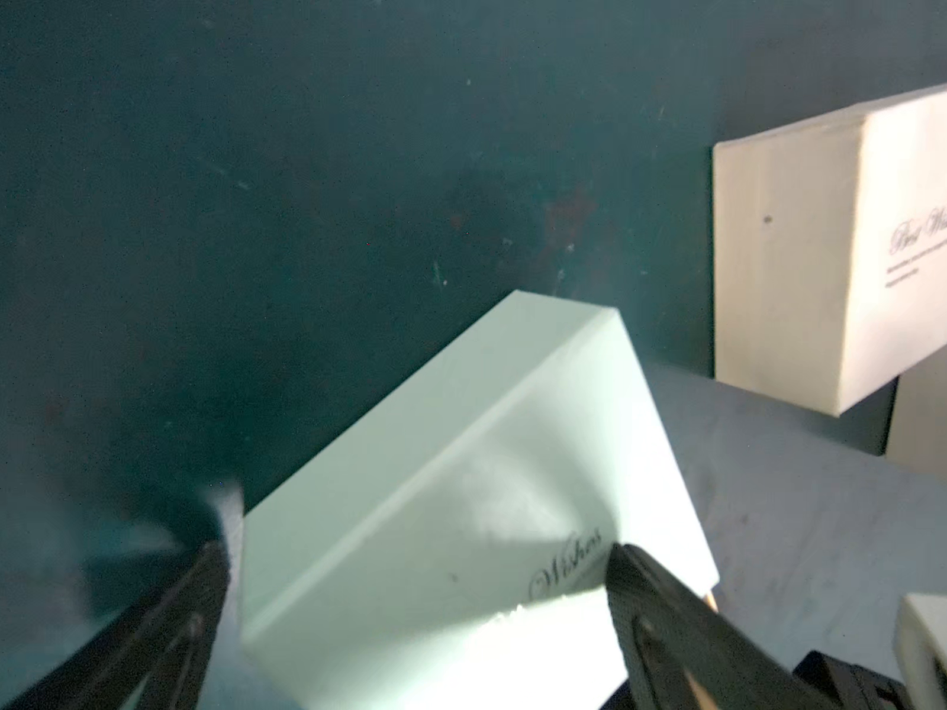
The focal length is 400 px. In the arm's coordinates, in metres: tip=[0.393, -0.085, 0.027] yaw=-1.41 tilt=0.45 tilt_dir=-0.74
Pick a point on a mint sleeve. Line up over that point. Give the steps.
Mint sleeve: at (439, 492)
Where the gripper would land: (419, 571)
Error right in the image ≈ -0.002 m
Error up in the image ≈ 0.028 m
Image right, in the arm's axes = (cos(yaw), sin(yaw)) = (cos(-1.41), sin(-1.41)) = (0.160, -0.987)
Image up, in the arm's axes = (-sin(yaw), cos(yaw)) = (0.987, 0.160)
Move = error right · image right + error up · image up = -0.002 · (0.160, -0.987) + 0.028 · (0.987, 0.160) = (0.027, 0.006) m
Target = tip + move = (0.393, -0.085) + (0.027, 0.006) = (0.420, -0.079) m
Length of the move = √(0.027² + 0.006²) = 0.028 m
Lined up before the move (within 0.02 m)? 0.028 ≥ 0.02, so no
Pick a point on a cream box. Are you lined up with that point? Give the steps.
Cream box: at (791, 265)
Where the gripper would land: (419, 571)
Error right in the image ≈ 0.116 m
Error up in the image ≈ 0.067 m
Image right, in the arm's axes = (cos(yaw), sin(yaw)) = (cos(-1.41), sin(-1.41)) = (0.160, -0.987)
Image up, in the arm's axes = (-sin(yaw), cos(yaw)) = (0.987, 0.160)
Move = error right · image right + error up · image up = 0.116 · (0.160, -0.987) + 0.067 · (0.987, 0.160) = (0.085, -0.104) m
Target = tip + move = (0.393, -0.085) + (0.085, -0.104) = (0.478, -0.189) m
Length of the move = √(0.085² + (-0.104)²) = 0.134 m
Lined up (within 0.02 m)? 0.134 ≥ 0.02, so no
